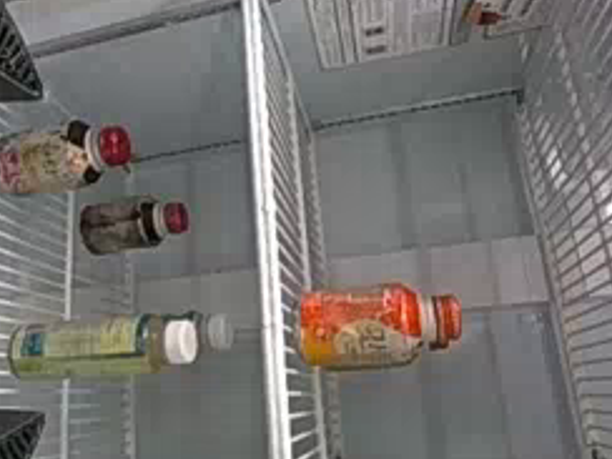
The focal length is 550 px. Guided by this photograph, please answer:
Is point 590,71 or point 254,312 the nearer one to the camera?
point 590,71

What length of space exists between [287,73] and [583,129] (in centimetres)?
30.5

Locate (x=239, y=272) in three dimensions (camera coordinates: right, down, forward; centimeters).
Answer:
(-9.5, 6.0, 76.0)

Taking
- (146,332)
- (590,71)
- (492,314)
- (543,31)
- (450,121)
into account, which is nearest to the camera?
(146,332)

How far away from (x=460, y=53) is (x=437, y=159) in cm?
16.4

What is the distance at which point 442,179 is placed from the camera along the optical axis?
77.8cm

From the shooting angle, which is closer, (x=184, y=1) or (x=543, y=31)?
(x=184, y=1)

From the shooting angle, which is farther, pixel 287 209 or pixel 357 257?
pixel 357 257

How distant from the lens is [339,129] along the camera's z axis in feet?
2.632

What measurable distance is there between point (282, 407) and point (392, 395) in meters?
0.380

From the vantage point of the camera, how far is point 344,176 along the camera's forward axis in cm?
79.7

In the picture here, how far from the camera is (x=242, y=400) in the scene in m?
0.723

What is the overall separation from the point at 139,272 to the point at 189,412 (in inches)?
8.73

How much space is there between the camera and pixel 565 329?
684 mm

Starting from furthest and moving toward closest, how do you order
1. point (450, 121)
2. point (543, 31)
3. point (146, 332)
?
point (450, 121) → point (543, 31) → point (146, 332)

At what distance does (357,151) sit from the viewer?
800 mm

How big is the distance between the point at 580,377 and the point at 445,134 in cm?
35.2

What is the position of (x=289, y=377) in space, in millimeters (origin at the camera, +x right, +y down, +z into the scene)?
(-16, 134, 489)

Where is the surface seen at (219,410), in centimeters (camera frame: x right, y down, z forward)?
(-11.9, 24.8, 72.8)

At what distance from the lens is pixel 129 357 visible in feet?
1.562

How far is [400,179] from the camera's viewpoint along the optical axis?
786 mm

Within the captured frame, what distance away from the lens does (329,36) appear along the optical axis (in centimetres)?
59.9

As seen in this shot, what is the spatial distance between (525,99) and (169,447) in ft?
2.167
